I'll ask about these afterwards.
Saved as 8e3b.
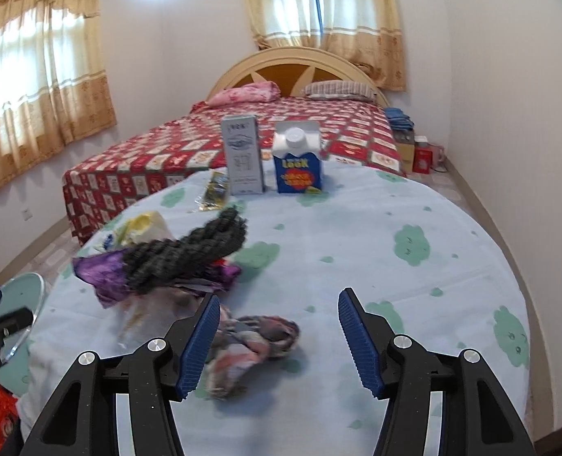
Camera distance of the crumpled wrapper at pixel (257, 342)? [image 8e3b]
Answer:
0.142 metres.
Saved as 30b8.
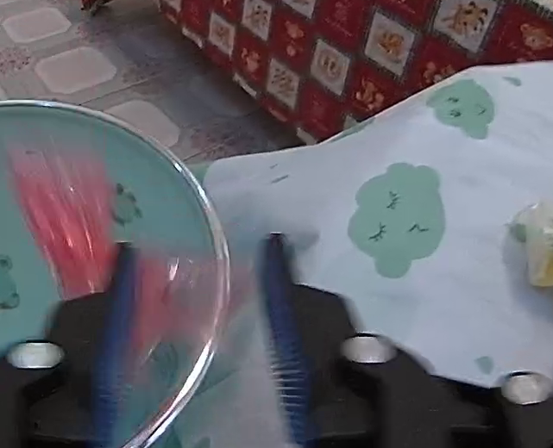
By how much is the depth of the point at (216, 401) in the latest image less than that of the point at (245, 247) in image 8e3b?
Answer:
0.093 metres.
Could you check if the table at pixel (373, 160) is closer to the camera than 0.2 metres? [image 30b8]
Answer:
Nope.
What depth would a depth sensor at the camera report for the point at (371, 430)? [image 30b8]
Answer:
0.077 metres.
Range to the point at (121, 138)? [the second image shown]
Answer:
0.273 metres.
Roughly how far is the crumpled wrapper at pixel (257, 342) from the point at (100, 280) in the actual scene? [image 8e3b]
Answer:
0.138 metres.
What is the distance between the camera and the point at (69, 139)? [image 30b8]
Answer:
0.283 metres.
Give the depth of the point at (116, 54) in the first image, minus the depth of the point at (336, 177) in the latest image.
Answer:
1.455 metres.
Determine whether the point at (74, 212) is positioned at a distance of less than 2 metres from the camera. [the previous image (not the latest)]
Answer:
Yep.
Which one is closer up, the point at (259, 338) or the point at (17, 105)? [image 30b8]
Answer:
The point at (259, 338).
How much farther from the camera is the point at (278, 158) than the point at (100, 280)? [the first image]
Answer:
0.209 metres.
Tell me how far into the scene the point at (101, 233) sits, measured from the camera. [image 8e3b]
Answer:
0.336 metres.
